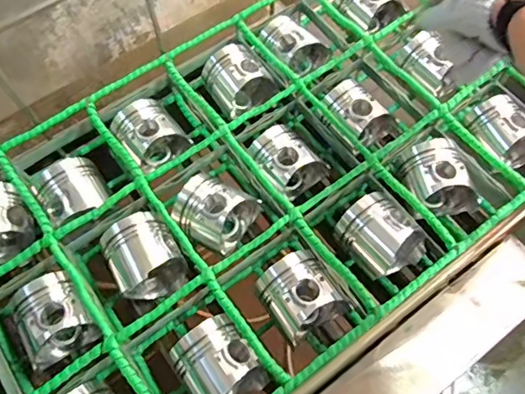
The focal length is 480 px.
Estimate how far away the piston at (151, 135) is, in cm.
70.0
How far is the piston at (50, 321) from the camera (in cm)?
59.1
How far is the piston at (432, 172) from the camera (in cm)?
66.2
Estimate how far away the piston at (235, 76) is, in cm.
73.1
